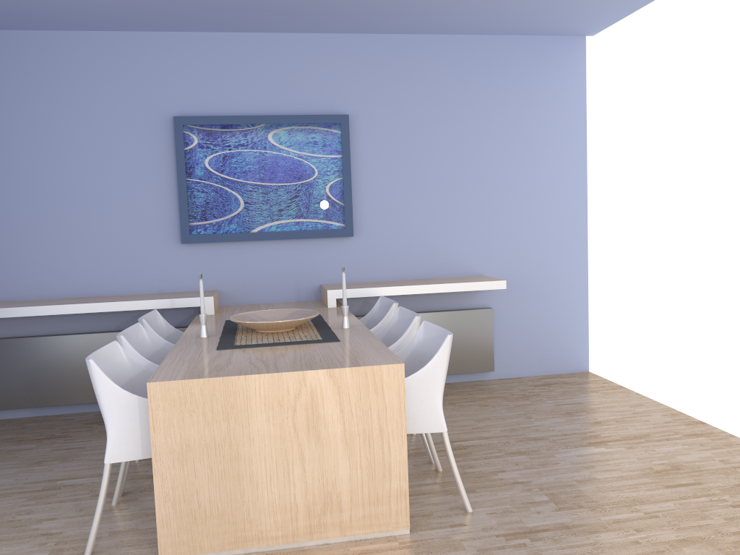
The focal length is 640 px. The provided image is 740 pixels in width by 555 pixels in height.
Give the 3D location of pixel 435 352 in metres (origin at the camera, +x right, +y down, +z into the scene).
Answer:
(0.32, 0.36, 3.11)

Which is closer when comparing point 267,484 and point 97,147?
point 267,484

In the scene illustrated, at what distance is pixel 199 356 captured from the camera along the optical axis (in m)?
2.90

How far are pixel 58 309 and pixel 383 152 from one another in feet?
8.25

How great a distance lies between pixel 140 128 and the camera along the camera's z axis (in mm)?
4567

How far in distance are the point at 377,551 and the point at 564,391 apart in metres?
2.62

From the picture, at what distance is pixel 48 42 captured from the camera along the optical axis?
14.5 ft

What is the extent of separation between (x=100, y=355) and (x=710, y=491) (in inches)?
112

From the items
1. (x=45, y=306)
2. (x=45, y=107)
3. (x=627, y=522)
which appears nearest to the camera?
(x=627, y=522)

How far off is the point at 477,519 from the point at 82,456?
2352 millimetres

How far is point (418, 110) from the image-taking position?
192 inches

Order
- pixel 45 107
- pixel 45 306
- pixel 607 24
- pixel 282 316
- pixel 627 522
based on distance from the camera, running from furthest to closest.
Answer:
pixel 607 24, pixel 45 107, pixel 45 306, pixel 282 316, pixel 627 522

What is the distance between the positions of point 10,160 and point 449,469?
11.8 feet

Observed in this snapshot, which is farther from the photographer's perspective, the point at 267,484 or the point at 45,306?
the point at 45,306

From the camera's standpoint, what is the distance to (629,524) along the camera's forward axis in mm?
2666

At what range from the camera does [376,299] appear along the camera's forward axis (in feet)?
16.2

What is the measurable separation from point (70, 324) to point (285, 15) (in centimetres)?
264

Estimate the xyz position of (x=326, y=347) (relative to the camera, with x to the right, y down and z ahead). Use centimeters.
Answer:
(-20, 33, 300)

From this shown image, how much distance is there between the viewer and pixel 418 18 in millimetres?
4465

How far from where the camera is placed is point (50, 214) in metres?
4.51

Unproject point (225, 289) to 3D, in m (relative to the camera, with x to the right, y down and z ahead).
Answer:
(-1.07, 0.09, 4.75)

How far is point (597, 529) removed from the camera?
2635 millimetres

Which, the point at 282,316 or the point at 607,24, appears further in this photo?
the point at 607,24
